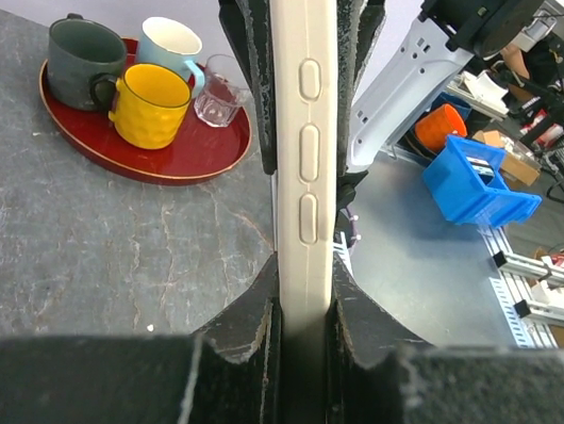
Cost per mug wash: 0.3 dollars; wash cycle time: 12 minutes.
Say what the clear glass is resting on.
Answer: The clear glass is on the round red tray.
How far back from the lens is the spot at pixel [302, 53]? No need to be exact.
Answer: Somewhere near 0.08 meters.
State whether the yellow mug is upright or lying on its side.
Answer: The yellow mug is upright.
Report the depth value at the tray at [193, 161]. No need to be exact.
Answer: That's 0.62 meters.
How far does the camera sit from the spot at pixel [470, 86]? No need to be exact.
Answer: Looks like 1.19 meters.
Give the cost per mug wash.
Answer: 0.3 dollars
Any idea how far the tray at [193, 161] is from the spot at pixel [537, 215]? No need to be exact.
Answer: About 3.18 meters, straight-line.
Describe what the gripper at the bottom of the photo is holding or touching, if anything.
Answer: It is holding a long, narrow beige object with raised oval shapes along it.
